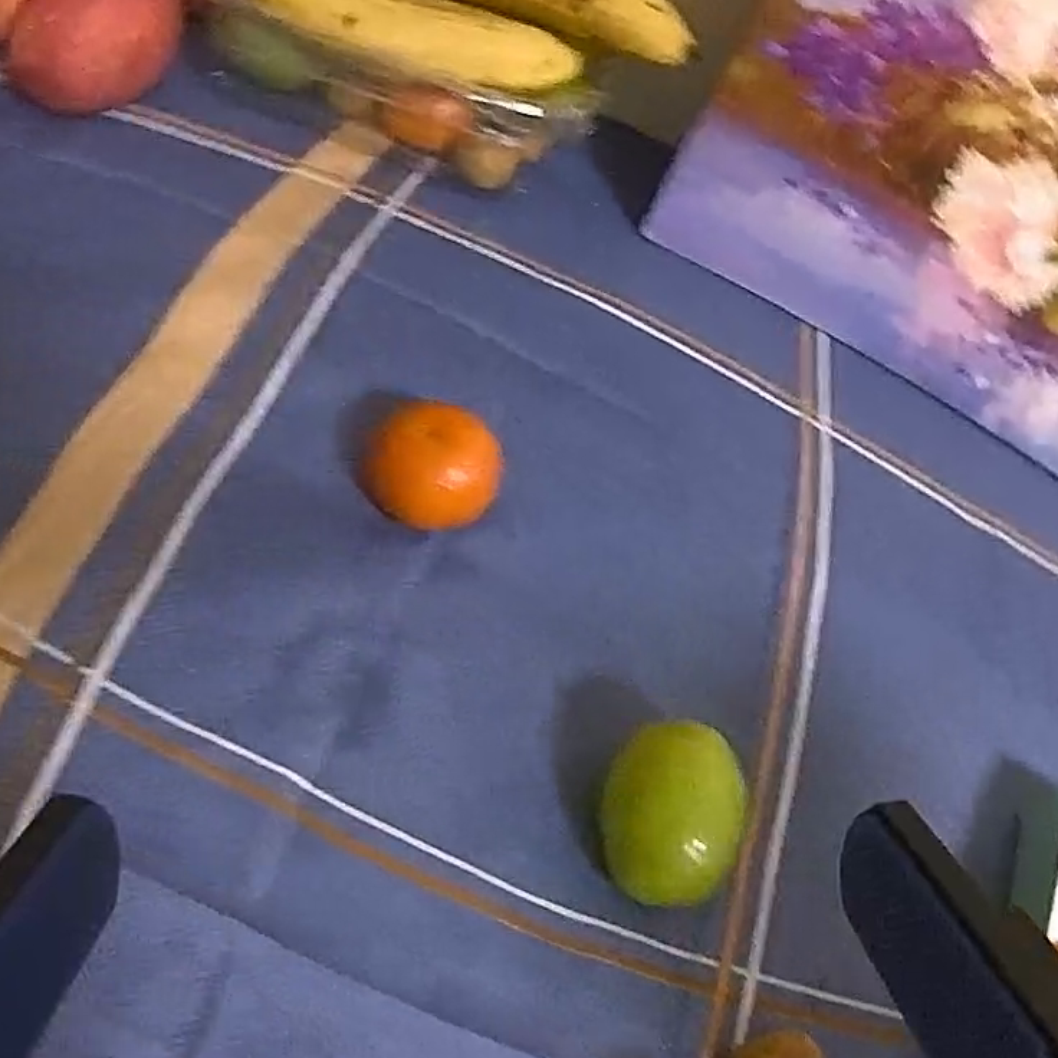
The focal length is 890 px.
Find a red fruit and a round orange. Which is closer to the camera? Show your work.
Red fruit: pixel (97, 33), depth: about 29.1 cm
Round orange: pixel (431, 462), depth: about 25.0 cm
Depths: 25.0 < 29.1
Answer: round orange
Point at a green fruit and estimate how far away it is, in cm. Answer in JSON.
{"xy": [672, 812], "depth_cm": 21.2}
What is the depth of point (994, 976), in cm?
6.8
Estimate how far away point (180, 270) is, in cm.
29.2
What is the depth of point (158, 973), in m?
0.182
